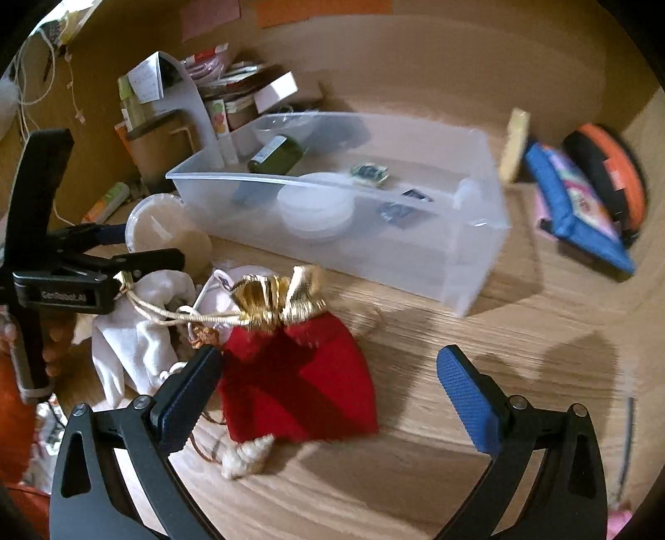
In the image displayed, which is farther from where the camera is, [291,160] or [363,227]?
[291,160]

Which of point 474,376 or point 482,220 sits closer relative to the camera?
point 474,376

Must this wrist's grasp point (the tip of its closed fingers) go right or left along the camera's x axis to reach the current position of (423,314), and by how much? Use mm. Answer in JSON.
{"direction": "right", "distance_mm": 61}

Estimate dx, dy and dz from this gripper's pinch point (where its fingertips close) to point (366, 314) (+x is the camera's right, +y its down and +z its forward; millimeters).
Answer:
(23, -12, 35)

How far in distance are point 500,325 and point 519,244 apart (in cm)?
10.1

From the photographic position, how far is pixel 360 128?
239mm

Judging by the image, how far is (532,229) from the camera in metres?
0.205

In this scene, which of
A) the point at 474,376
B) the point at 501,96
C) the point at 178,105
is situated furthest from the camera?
the point at 178,105

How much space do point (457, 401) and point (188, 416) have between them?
10.0 cm

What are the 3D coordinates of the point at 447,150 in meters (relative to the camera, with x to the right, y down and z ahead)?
(0.120, -0.127, 0.218)

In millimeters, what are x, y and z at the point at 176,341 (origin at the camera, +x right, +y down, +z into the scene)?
(-79, 34, 114)

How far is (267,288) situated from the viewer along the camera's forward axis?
3.96 inches

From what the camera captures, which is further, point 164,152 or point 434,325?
point 164,152

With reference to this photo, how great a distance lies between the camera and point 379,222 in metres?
0.134

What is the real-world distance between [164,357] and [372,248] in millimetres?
131

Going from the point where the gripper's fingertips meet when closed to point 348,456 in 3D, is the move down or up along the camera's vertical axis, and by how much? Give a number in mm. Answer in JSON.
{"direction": "down", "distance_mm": 55}

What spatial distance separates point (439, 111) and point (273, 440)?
0.398 meters

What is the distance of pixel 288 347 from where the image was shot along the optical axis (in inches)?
4.20

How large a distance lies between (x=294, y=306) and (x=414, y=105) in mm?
340

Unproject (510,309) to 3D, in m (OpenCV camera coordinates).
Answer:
(0.132, 0.024, 0.152)

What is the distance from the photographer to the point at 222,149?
23.0 cm

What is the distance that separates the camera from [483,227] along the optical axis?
4.01 inches

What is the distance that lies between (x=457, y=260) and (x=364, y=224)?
5.6cm

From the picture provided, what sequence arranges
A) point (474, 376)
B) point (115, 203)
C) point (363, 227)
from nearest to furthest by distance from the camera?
point (474, 376)
point (363, 227)
point (115, 203)

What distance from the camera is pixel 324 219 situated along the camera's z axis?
0.152m

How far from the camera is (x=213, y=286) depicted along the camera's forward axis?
127 mm

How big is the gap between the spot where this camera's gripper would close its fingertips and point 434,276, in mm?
75
